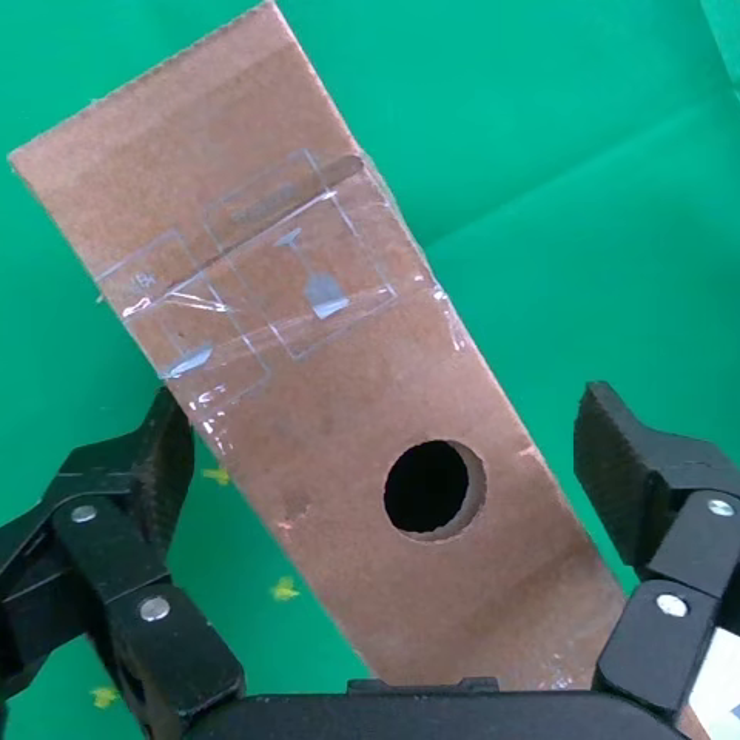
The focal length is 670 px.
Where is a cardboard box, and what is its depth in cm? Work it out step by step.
Location: (205, 181)
Edge pixels: (223, 463), (459, 320)
Size in the image = √((459 − 223)² + (463 − 320)²) = 276 px
Actual size ≈ 4.9 cm
Distance from the camera = focal length × actual size / size in the image = 670 × 4.9 / 276 = 11.9 cm
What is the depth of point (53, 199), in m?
0.106
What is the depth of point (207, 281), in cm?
11.2
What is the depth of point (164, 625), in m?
0.087
